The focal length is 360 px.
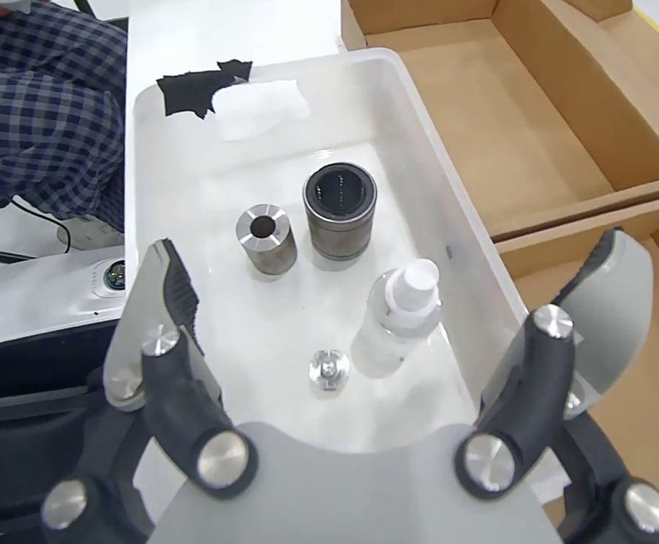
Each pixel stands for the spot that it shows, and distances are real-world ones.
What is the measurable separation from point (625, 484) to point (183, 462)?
0.088 metres

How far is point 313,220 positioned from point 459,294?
0.114 meters

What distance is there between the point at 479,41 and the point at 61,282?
672mm

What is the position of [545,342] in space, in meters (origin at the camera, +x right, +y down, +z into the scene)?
(0.049, 0.017, 0.078)

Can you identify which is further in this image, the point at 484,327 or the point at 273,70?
the point at 273,70

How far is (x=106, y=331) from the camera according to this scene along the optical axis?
54.2 centimetres

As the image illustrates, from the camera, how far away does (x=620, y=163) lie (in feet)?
0.953

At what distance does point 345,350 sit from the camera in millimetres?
279

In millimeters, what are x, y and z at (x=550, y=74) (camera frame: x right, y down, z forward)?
(243, -217, 338)

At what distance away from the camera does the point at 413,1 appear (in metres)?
0.365

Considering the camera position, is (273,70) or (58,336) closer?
(273,70)

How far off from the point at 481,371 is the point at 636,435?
130 millimetres

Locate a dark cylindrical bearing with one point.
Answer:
(339,206)

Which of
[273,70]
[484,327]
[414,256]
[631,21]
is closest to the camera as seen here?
[484,327]

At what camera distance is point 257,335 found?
0.939 ft

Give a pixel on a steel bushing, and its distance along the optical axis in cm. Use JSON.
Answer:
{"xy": [266, 238], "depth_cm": 25.6}

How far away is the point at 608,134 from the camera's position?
294 millimetres

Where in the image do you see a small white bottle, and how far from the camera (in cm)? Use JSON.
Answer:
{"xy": [405, 308], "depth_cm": 16.3}

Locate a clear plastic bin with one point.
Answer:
(430, 130)

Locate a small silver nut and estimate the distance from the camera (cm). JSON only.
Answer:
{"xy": [329, 371], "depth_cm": 22.4}

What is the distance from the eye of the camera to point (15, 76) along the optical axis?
0.471 m

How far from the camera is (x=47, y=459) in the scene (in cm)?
54.8
